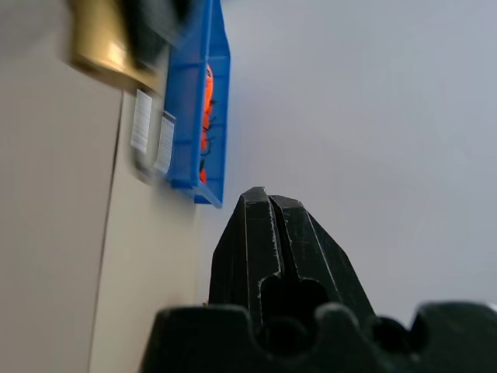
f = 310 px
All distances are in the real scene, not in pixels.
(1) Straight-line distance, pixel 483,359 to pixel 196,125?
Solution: 38.2 centimetres
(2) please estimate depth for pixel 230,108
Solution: 68.8 centimetres
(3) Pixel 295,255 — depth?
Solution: 6.3 centimetres
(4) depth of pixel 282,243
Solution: 6.8 centimetres
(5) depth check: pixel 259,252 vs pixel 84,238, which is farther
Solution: Pixel 84,238
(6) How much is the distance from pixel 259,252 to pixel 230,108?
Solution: 65.3 centimetres
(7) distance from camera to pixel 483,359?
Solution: 4.4 centimetres
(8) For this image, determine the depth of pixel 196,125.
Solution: 39.8 centimetres
